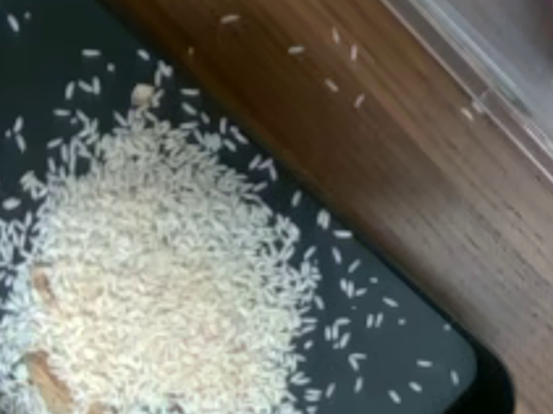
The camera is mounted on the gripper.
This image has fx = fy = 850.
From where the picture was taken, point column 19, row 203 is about 365 millimeters away.
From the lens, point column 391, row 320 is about 354 millimeters away.
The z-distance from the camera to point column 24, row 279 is 369 millimeters.
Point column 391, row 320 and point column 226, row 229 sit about 78 millimeters from each other.
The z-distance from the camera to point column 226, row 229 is 356 millimeters.
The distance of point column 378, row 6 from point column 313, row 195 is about 80 millimeters.
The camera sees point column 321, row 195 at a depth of 352 millimeters.
